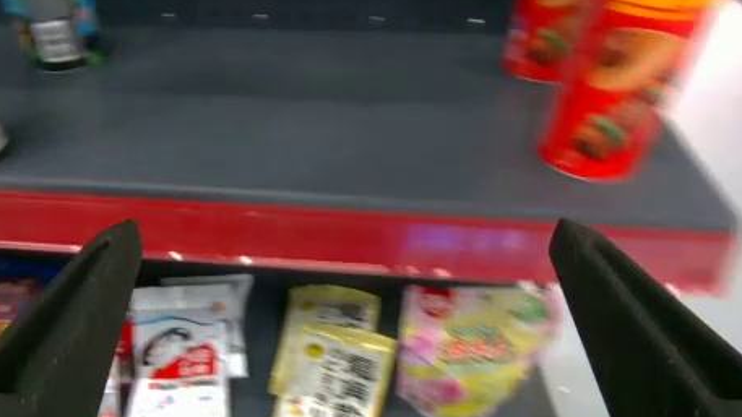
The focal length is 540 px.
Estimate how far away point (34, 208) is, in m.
0.364
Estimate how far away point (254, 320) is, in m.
0.823
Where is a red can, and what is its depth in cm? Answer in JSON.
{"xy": [604, 120], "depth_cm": 33.5}
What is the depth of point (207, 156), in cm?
38.6
